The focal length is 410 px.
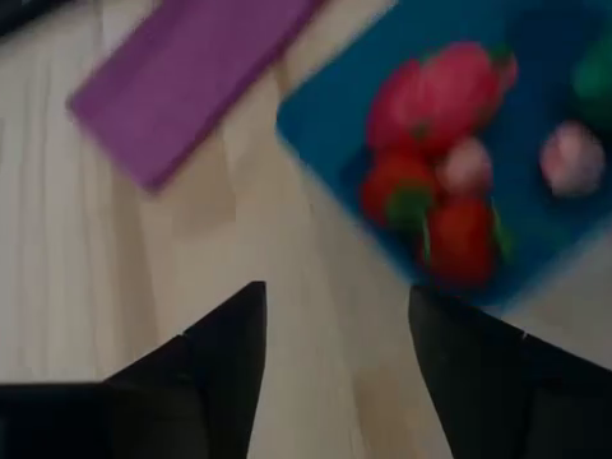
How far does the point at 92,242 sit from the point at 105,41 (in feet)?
0.640

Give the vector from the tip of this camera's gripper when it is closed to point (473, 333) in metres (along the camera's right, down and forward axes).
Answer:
(0.022, -0.001, -0.034)

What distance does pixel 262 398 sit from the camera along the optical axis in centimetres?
21.9

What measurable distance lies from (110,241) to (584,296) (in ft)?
0.930

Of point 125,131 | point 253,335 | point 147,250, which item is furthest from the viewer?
point 125,131

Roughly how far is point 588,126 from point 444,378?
179 millimetres

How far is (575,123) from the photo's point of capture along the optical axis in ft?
0.685

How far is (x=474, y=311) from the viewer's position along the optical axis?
0.086 m

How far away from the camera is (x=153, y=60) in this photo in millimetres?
327

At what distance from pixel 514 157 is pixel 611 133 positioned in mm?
42

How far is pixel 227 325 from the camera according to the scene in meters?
0.078

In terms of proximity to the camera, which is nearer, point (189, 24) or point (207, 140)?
point (207, 140)

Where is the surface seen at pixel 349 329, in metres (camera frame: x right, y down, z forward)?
(0.023, 0.053, 0.217)

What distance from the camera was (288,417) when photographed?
0.696 ft

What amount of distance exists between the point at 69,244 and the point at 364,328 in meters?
0.223

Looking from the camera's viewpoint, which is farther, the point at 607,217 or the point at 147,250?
the point at 147,250

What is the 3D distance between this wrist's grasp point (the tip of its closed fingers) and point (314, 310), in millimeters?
120

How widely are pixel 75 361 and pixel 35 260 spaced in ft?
0.300

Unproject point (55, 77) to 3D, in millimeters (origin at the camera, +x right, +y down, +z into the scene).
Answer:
(-229, -139, 371)

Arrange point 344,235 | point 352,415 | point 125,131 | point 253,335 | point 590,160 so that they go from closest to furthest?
point 253,335 → point 590,160 → point 352,415 → point 344,235 → point 125,131

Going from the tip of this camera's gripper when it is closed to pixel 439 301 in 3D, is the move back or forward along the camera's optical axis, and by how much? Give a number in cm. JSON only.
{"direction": "back", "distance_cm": 1.8}

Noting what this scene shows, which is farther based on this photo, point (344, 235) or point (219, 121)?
point (219, 121)

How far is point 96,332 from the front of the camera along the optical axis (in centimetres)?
26.5

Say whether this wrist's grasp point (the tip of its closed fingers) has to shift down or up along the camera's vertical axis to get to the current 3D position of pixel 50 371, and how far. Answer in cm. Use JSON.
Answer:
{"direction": "down", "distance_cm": 7.4}

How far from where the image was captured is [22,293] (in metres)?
0.296

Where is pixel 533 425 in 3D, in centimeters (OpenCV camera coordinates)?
(3.3, 2.8, 5.9)

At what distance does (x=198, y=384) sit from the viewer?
58 millimetres
